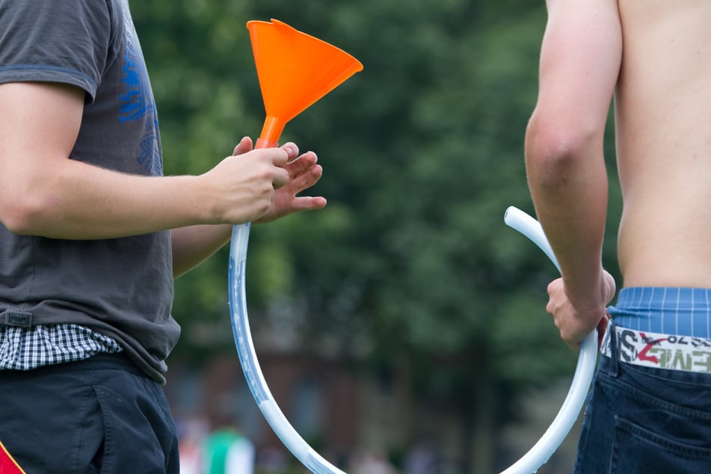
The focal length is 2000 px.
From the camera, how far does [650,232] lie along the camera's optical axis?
170 inches

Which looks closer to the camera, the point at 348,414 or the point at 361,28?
the point at 361,28

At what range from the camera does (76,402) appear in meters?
4.51

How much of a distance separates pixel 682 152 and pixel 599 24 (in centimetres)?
34

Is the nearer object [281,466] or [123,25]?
[123,25]

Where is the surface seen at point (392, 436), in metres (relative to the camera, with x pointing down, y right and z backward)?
(5.50, 1.03, -54.87)

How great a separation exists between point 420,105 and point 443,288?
3858 millimetres

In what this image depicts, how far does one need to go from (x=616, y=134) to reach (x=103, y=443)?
1.38 m

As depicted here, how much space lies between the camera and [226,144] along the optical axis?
3014 centimetres

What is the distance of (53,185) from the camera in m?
4.32

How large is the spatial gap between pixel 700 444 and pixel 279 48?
183 cm

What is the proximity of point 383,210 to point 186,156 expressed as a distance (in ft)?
40.3

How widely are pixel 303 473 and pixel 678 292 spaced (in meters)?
41.0

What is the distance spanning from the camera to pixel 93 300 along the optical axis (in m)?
4.58

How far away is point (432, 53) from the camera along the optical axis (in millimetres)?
41187

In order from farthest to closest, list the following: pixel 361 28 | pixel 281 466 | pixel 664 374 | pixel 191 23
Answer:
pixel 281 466 > pixel 361 28 > pixel 191 23 > pixel 664 374

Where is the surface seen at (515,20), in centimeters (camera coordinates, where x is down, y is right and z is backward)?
(-454, 336, -4191)

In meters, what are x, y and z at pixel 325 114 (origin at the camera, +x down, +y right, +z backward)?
(-2.45, -0.60, -39.94)

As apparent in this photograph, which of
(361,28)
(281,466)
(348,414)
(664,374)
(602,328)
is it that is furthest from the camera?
(348,414)

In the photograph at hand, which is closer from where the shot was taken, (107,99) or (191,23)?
(107,99)

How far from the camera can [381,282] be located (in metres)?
43.0

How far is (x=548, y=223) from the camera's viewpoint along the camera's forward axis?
4.45m

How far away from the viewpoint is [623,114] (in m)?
4.48
